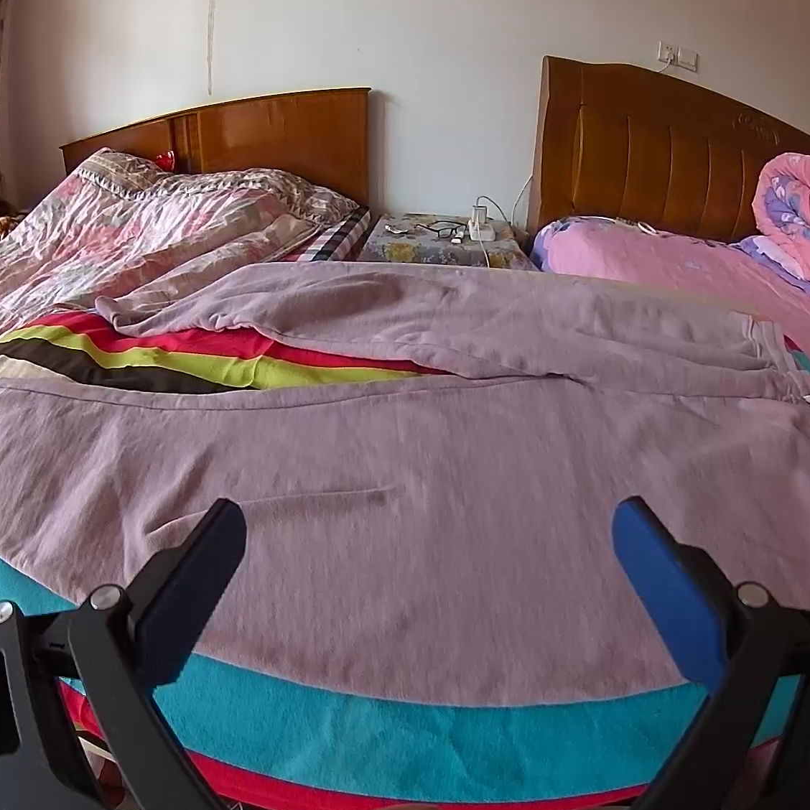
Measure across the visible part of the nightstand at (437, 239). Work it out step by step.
True size ≈ 47.5 cm
Edge pixels: (369, 236), (518, 244)
Size in the image = sqrt((518 - 369)^2 + (244 - 236)^2) = 149 px
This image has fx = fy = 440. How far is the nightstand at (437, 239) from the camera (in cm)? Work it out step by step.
Distance from the camera = focal length * true size / size in the image = 440 * 47.5 / 149 = 140.3 cm
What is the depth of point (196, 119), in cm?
135.1
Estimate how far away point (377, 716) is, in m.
0.166
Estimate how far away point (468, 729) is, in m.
0.162
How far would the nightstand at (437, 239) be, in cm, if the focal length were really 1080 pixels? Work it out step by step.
Distance from the camera = focal length * true size / size in the image = 1080 * 47.5 / 149 = 344.3 cm
